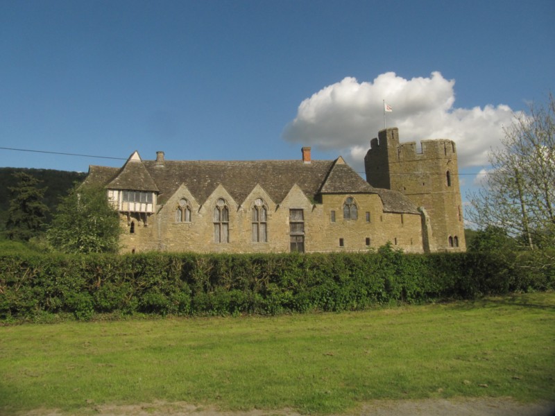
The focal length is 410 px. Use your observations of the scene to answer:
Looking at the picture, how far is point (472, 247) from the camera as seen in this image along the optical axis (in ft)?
83.7

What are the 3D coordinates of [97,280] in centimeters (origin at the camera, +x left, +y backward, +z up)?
(653, -1473, -263)

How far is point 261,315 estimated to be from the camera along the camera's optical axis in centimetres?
1523

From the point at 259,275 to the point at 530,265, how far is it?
11.4m

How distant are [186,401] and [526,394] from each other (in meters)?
5.82

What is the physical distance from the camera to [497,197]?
16.8 m

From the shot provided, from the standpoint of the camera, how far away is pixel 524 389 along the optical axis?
7188 mm

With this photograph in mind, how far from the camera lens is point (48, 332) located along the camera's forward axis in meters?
12.8

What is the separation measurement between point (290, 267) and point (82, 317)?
7633 millimetres

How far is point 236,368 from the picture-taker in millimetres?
8469

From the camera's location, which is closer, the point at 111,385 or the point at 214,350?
the point at 111,385

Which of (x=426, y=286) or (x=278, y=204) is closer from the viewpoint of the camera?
(x=426, y=286)

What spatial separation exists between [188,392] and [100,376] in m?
2.12

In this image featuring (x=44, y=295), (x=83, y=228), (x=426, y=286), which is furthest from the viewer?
(x=83, y=228)

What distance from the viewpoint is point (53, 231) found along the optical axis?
1033 inches

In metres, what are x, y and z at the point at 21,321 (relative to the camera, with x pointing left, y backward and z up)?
(8.85, -14.02, -3.92)

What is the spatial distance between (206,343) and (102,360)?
2653mm

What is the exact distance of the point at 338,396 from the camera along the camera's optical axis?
6.87 m

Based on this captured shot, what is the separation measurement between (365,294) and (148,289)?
840cm

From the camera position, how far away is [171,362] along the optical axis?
8977 mm

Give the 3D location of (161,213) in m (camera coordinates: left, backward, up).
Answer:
(9.83, -34.53, -0.44)

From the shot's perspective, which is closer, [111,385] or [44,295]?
[111,385]

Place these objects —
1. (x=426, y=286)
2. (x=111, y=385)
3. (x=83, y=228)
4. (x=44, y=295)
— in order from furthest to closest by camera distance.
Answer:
1. (x=83, y=228)
2. (x=426, y=286)
3. (x=44, y=295)
4. (x=111, y=385)
